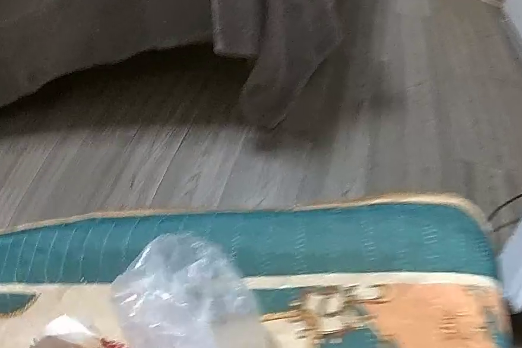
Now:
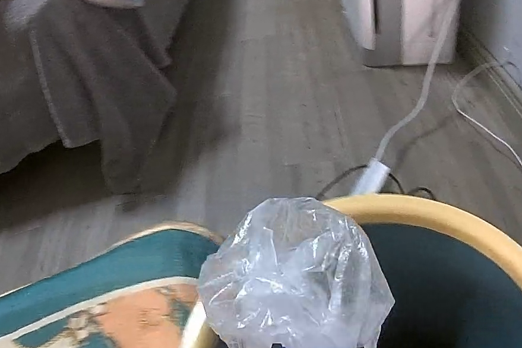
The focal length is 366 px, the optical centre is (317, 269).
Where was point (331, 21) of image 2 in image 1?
[489, 24]
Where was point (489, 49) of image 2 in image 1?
out of view
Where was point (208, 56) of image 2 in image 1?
[360, 14]
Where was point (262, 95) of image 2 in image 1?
[427, 75]
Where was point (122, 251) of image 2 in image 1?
[402, 215]
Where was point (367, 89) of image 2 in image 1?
out of view
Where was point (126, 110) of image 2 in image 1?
[291, 37]
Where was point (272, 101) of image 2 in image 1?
[439, 85]
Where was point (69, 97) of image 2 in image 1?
out of view
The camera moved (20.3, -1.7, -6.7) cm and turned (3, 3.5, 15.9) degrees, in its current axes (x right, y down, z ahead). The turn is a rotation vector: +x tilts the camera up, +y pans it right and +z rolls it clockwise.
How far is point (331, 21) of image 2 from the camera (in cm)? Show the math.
Match in image 1: (489, 24)
Lens distortion: too large to triangulate
Depth ≈ 95.2 cm
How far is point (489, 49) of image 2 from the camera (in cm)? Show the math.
Match in image 1: out of view, so can't triangulate
Depth ≈ 66.9 cm
